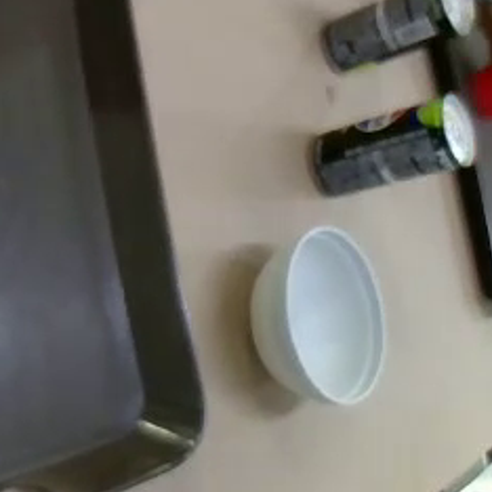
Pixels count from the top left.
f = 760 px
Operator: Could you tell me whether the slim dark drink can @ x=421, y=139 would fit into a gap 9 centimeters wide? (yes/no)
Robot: Yes
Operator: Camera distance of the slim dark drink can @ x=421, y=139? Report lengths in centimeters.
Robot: 51.6 centimeters
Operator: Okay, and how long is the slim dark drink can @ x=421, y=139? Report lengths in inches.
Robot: 4.8 inches
